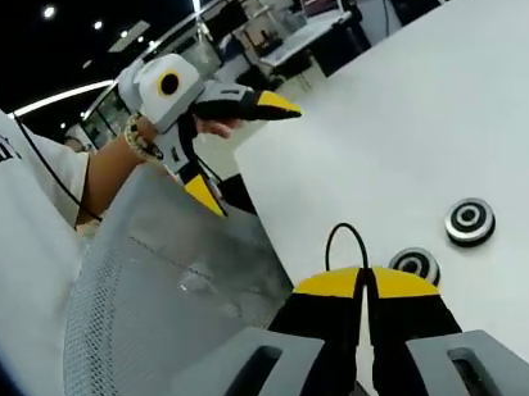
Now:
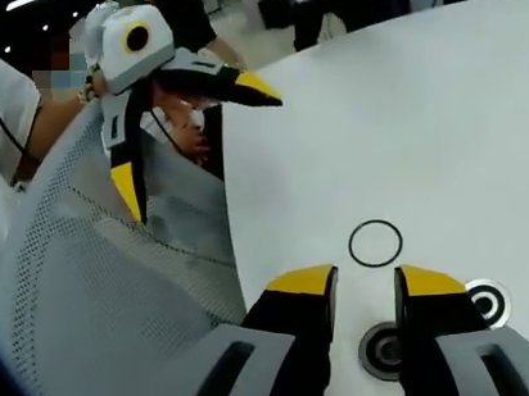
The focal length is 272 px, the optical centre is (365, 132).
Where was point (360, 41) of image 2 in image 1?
[337, 81]
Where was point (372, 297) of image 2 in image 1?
[392, 245]
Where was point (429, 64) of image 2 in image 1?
[393, 81]
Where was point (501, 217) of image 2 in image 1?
[471, 161]
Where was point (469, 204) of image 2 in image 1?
[444, 162]
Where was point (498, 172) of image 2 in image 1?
[462, 134]
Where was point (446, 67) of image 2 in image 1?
[407, 78]
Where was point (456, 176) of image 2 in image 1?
[430, 147]
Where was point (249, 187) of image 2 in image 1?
[279, 210]
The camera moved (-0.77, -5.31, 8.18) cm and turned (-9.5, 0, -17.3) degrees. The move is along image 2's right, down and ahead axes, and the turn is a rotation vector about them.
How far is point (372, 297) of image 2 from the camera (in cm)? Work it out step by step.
Match in image 1: (392, 245)
Lens distortion: too large to triangulate
Estimated depth: about 17.4 cm
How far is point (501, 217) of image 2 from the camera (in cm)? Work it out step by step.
Match in image 1: (471, 161)
Lens distortion: too large to triangulate
Estimated depth: about 20.2 cm
